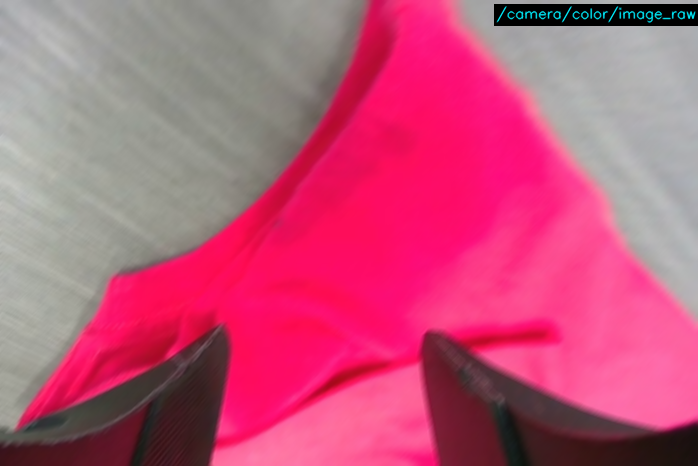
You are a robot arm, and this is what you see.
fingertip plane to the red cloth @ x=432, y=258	4.4cm
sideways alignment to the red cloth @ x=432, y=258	right 4.1cm
